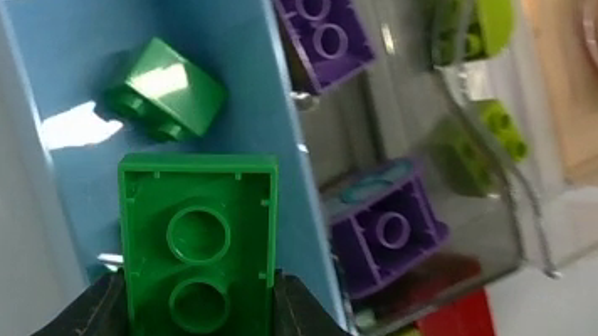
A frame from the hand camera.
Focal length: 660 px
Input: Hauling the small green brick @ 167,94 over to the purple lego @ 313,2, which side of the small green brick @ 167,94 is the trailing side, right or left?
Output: left
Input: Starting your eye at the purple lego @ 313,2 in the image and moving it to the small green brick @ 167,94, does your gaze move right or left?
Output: left
